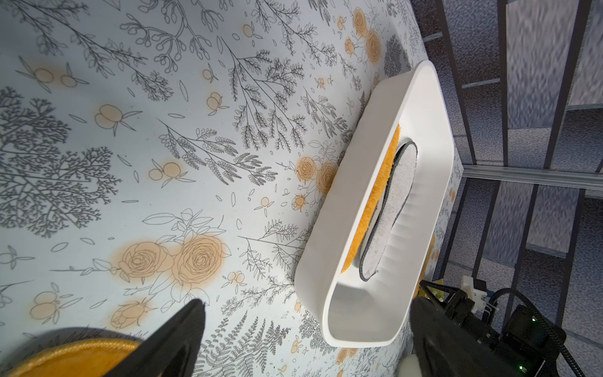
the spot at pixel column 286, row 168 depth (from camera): 0.236 metres.
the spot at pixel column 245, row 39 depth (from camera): 0.185 metres.
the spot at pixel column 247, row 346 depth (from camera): 0.237 metres.
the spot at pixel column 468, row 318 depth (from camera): 0.442 metres.
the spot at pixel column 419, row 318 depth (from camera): 0.088 metres.
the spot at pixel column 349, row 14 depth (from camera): 0.264 metres.
